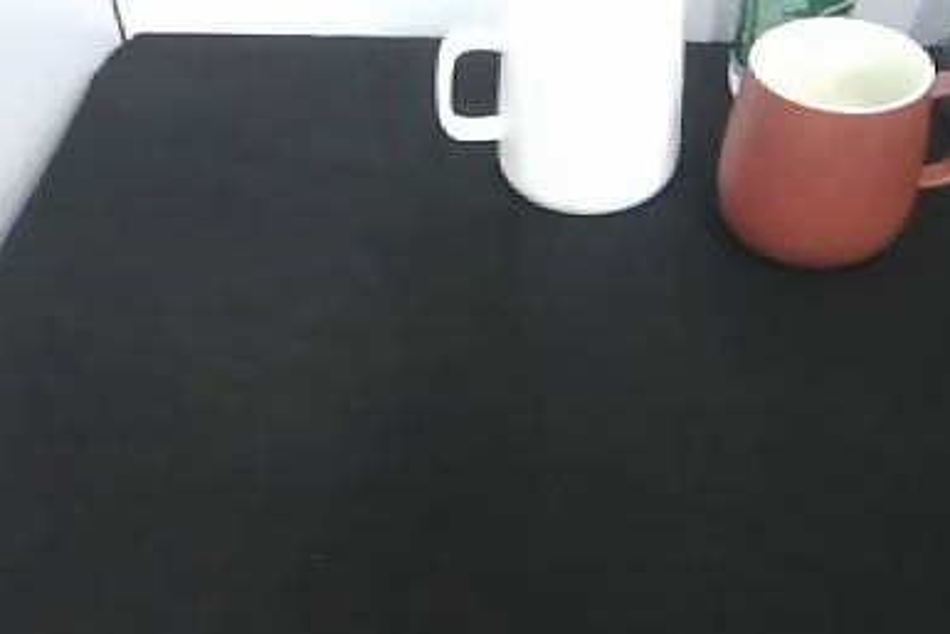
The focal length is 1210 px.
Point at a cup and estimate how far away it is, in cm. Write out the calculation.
Pixel: (822, 178)
Edge pixels: (812, 264), (889, 27)
Apparent size = sqrt((889 - 812)^2 + (264 - 27)^2) = 249 px
Real size ≈ 10.6 cm
Depth = focal length * real size / apparent size = 1210 * 10.6 / 249 = 51.5 cm
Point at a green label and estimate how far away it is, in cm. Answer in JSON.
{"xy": [768, 1], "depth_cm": 58.4}
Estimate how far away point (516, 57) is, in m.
0.543
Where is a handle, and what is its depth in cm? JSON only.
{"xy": [477, 38], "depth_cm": 55.4}
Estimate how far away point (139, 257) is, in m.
0.548
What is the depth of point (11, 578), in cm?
42.6
